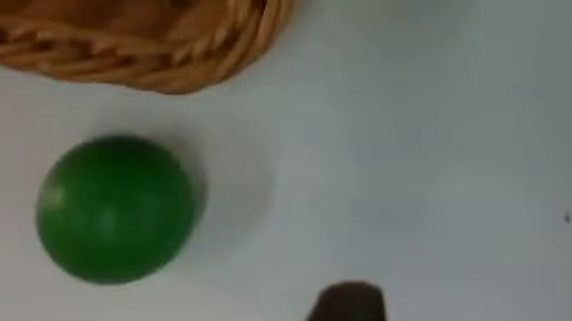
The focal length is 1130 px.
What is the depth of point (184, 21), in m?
0.33
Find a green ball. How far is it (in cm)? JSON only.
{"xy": [117, 195], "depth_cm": 32.3}
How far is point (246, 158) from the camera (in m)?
0.36
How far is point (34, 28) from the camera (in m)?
0.31
